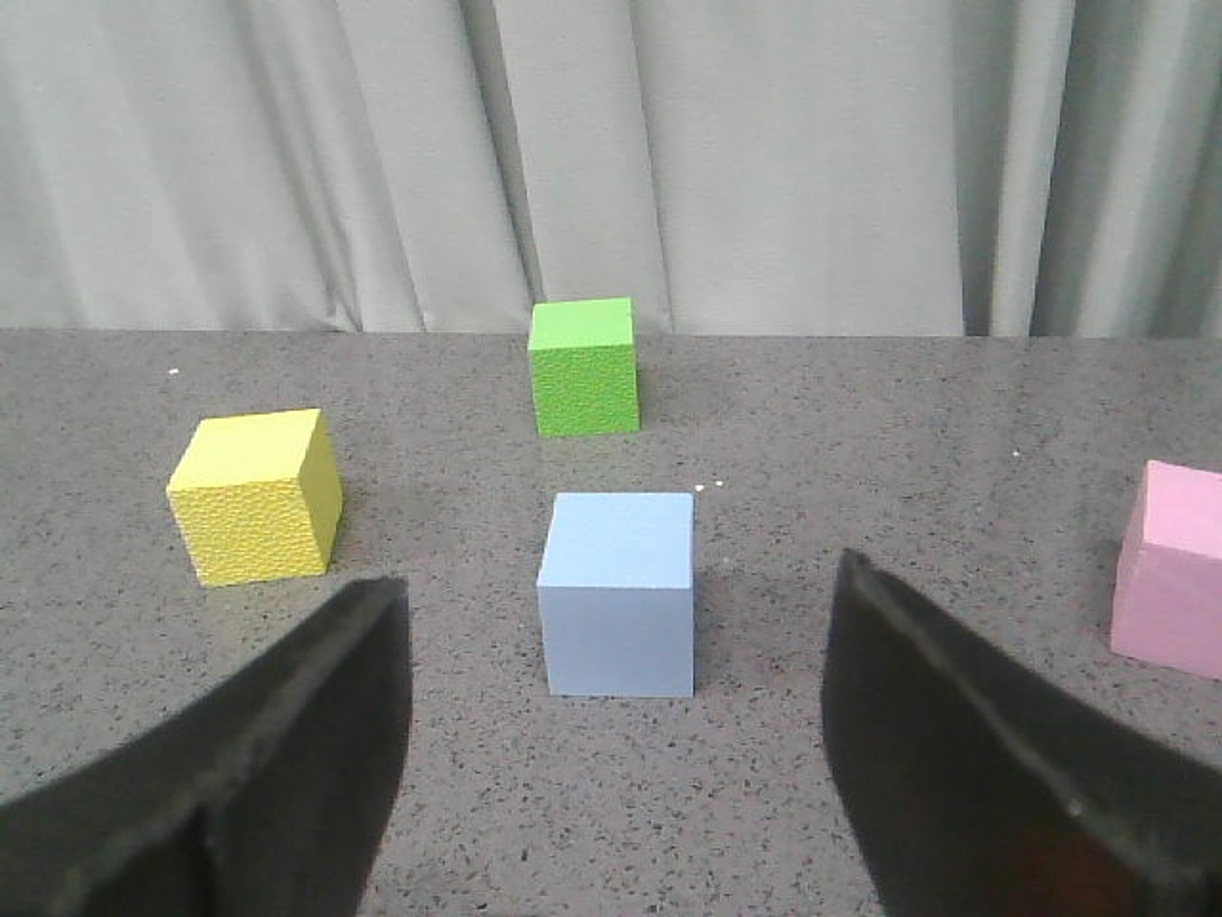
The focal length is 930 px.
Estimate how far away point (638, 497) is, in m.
0.403
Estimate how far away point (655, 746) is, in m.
0.366
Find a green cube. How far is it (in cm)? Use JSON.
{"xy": [583, 362], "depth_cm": 53.0}
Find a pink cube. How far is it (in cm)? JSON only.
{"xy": [1169, 570], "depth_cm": 36.0}
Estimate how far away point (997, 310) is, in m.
0.632
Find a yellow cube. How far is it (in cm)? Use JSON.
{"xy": [258, 497], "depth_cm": 43.9}
